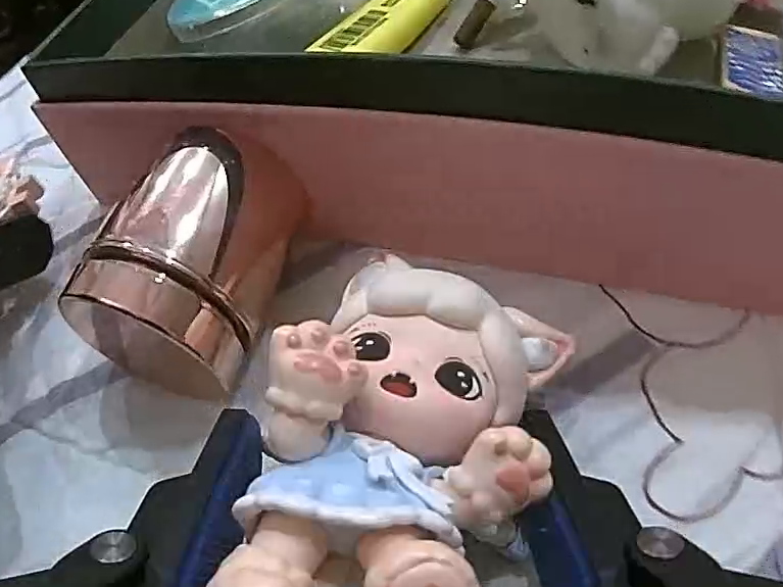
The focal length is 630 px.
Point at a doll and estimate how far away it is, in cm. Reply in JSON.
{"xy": [392, 447], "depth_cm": 9.7}
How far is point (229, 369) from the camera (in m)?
0.138
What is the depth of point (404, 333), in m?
0.110
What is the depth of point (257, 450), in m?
0.103
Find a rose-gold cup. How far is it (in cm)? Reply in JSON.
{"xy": [179, 265], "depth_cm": 13.2}
